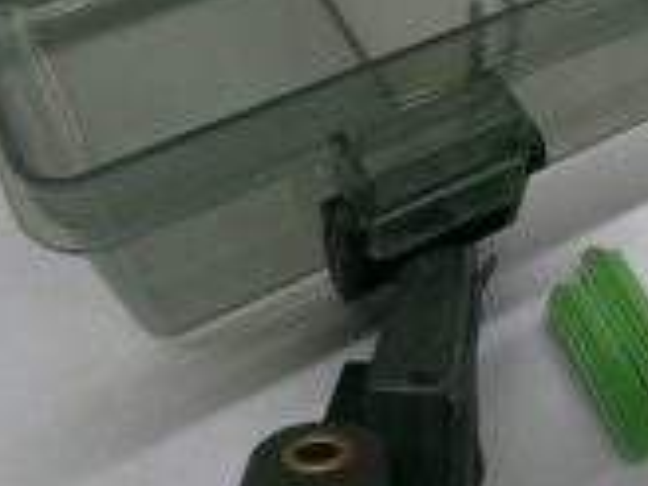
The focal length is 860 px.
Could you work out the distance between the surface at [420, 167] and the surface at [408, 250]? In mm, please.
18 mm.
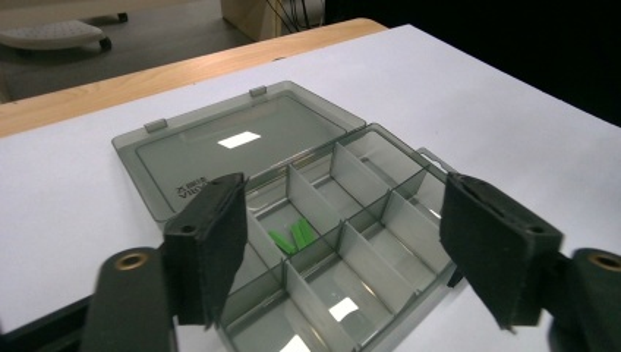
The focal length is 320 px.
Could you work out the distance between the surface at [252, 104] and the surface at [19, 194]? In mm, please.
216 mm.
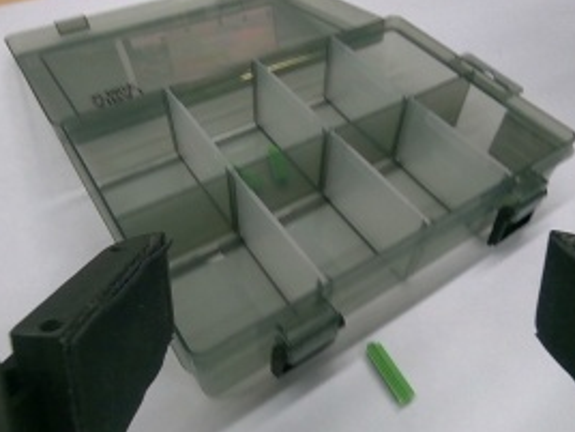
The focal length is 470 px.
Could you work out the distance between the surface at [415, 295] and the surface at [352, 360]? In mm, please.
42 mm.
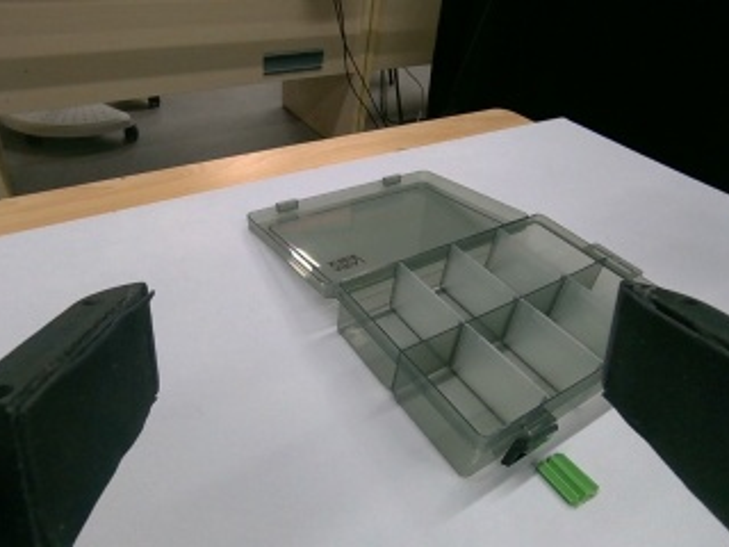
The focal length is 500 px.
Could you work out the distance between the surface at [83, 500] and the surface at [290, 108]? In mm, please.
2240 mm.
